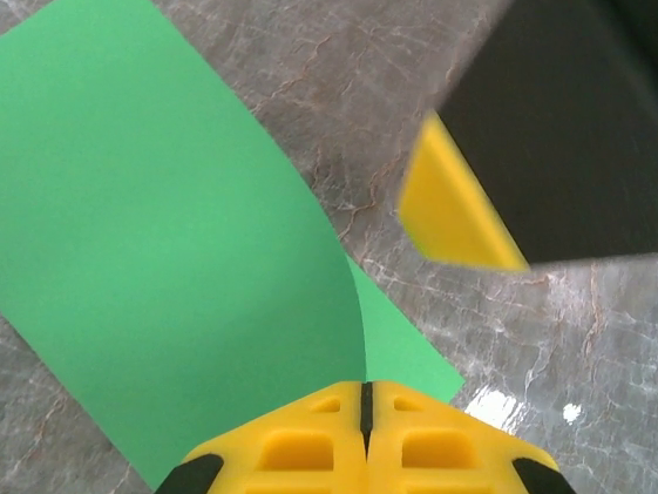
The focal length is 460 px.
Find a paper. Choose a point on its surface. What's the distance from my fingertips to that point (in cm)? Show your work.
Where the fingertips would meet: pixel (366, 405), depth ≈ 9.4 cm
Paper: pixel (169, 263), depth ≈ 15.6 cm
Forward = object depth − fingertip depth = 15.6 − 9.4 = 6.2 cm
Right of the fingertips ≈ -6.6 cm
Down from the fingertips ≈ -2.5 cm
Total distance = √(forward² + right² + down²) = √(6.2² + (-6.6)² + (-2.5)²) = 9.4 cm
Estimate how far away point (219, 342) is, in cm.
15.2
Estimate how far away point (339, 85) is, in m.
0.20
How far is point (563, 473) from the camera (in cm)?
16.7
